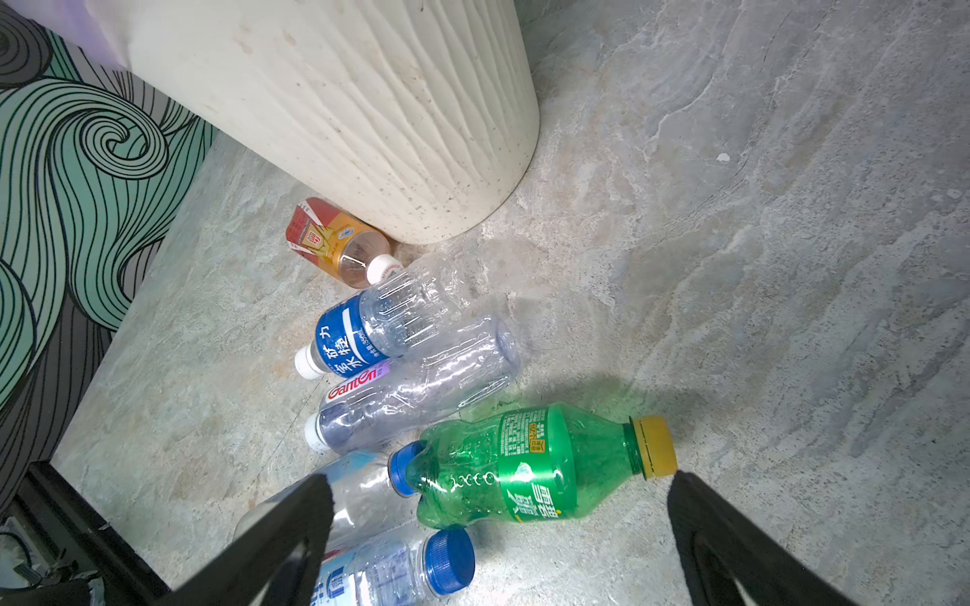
Closer to the jaws, the Ganten bottle seen at (420, 388) or is it the orange-red bottle seen at (331, 241)?
The Ganten bottle.
Closer to the jaws, the loose green bottle seen at (524, 461) or is it the blue-label bottle seen at (368, 331)?
The loose green bottle.
